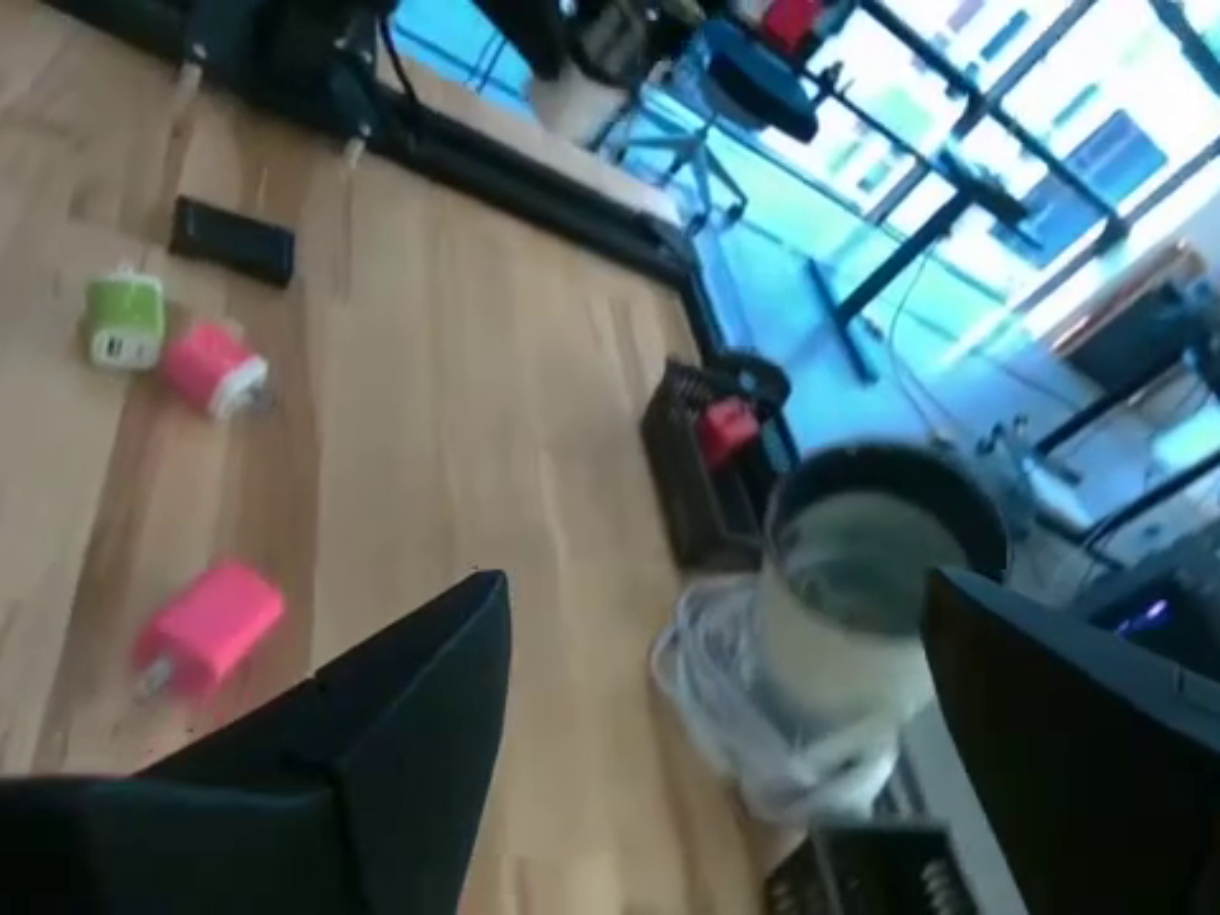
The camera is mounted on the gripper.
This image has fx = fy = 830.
Query: If I'm looking through this camera, how far away is the pink plug-shaped block at <224, 611>? (Unit: m) No need to be exact. Number only.
Result: 0.30
Query: Can I get the width of the pink plug-shaped block at <224, 611>? (Unit: m) No need to be exact. Number only.
Result: 0.03
